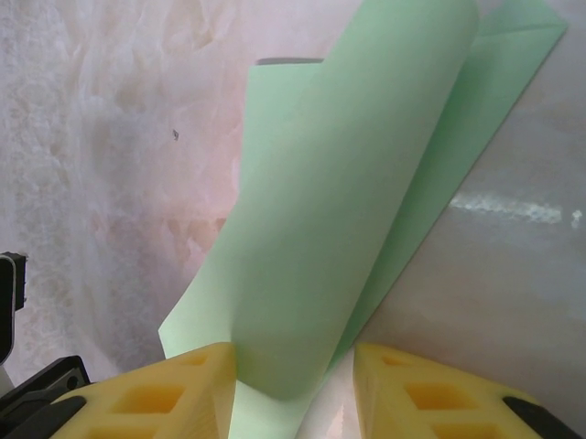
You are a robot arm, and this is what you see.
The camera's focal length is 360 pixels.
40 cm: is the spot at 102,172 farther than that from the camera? No.
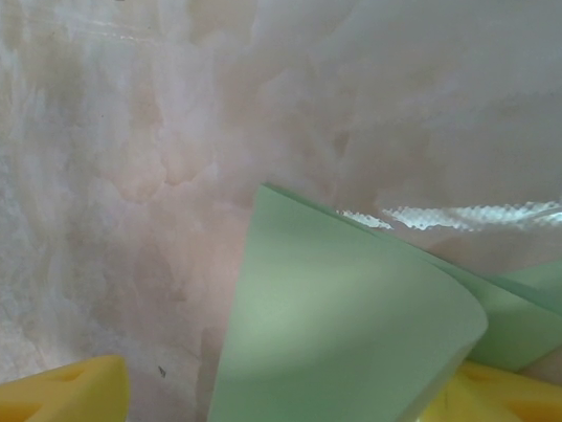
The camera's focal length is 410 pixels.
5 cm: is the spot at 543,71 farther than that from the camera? Yes.
